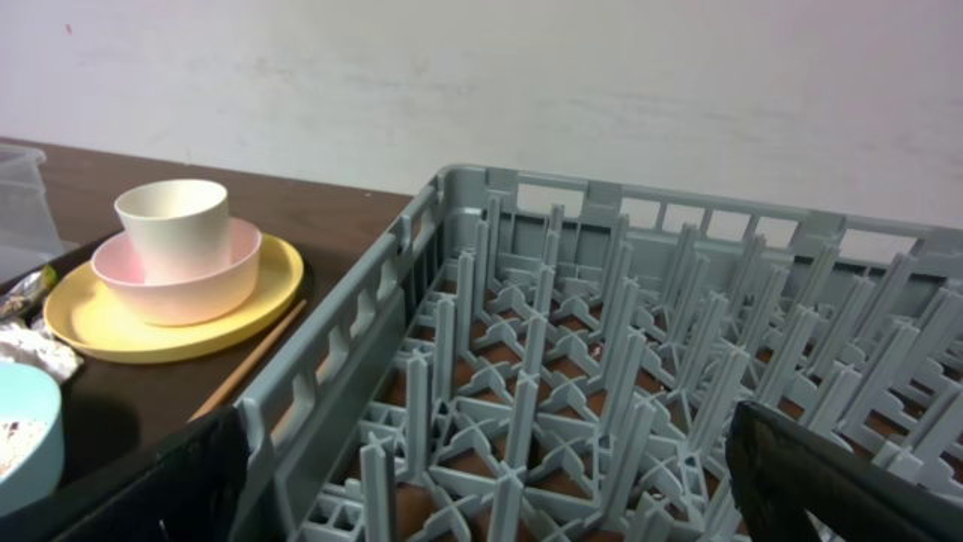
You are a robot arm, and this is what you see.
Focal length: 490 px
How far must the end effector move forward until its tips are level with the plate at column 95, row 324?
24.0 centimetres
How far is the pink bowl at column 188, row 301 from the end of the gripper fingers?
33.7 centimetres
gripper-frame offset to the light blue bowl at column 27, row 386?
Left: 24.6 centimetres, down: 9.7 centimetres, forward: 14.0 centimetres
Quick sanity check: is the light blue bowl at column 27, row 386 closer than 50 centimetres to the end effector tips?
Yes
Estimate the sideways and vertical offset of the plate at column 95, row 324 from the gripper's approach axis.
Left: 28.9 centimetres, down: 11.8 centimetres
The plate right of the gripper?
No
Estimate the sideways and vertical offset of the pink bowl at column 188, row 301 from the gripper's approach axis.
Left: 21.4 centimetres, down: 9.9 centimetres
